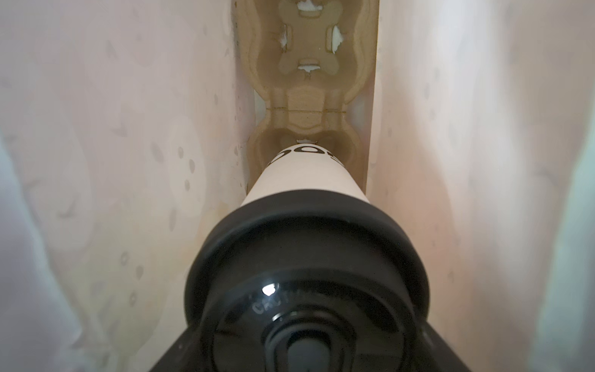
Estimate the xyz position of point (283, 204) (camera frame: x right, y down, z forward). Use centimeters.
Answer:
(-0.4, 0.5, 7.5)

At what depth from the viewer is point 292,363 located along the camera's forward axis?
0.07m

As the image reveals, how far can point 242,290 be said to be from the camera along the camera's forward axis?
6.9 cm

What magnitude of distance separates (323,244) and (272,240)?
0.01 metres

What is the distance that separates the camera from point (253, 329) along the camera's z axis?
0.241 feet

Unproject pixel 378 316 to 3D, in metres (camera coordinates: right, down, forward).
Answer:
(0.022, 0.033, 0.071)

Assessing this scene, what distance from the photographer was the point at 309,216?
7.4cm

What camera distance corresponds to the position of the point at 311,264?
0.218 feet

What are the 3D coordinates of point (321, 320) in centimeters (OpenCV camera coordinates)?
(0.7, 3.3, 7.0)

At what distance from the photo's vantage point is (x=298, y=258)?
0.07 meters

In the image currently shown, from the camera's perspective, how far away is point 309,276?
0.07 meters

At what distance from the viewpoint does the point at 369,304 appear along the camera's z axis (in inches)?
2.73

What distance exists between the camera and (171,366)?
6.8 cm

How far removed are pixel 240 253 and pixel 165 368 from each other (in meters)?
0.03
